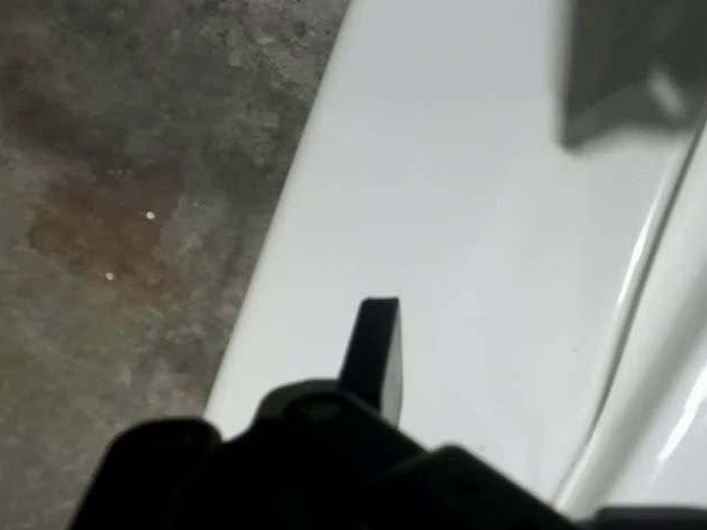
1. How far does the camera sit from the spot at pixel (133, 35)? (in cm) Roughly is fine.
about 116 cm
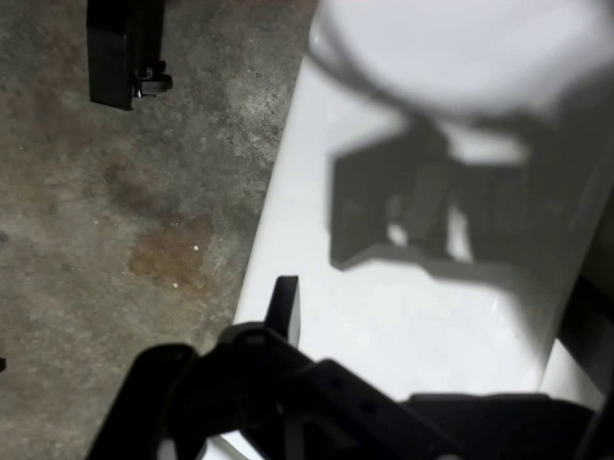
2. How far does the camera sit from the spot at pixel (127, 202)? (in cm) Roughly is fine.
about 117 cm
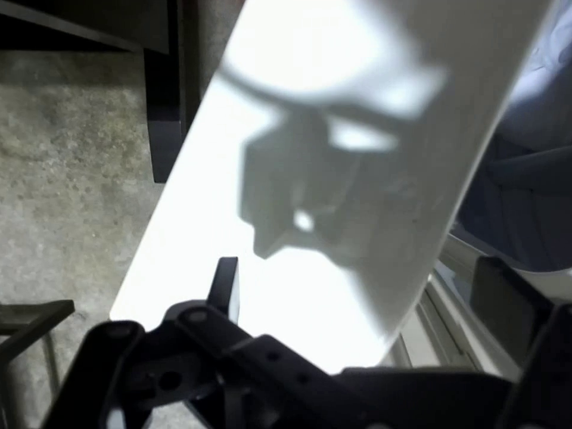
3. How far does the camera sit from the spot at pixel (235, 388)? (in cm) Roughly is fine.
about 9 cm
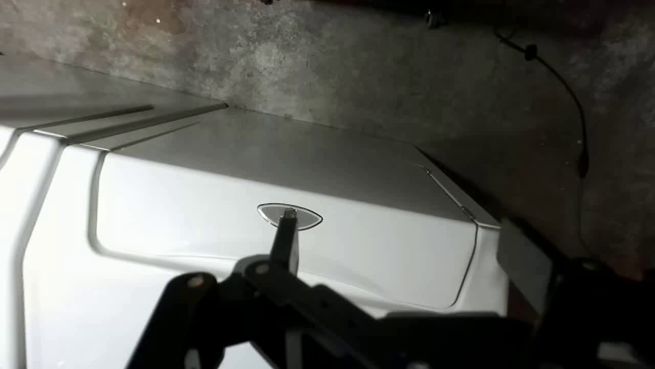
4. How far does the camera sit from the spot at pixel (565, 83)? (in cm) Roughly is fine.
about 130 cm
